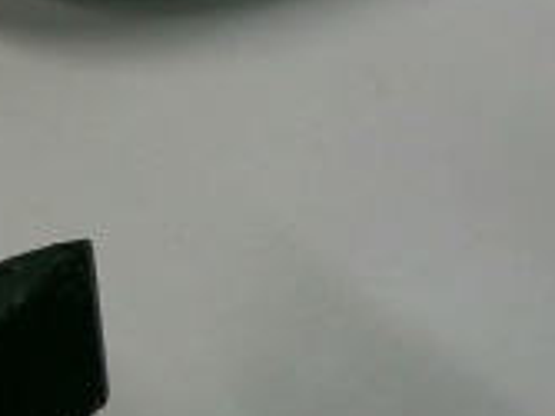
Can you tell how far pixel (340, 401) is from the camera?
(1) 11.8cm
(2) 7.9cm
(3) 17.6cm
(1)

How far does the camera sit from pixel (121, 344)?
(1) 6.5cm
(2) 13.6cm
(2)

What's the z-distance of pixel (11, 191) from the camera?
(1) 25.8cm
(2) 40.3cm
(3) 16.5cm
(3)

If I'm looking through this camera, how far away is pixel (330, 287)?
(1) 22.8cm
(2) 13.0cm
(2)

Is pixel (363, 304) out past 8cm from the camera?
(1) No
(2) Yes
(2)

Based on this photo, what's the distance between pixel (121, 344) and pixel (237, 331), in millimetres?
22mm

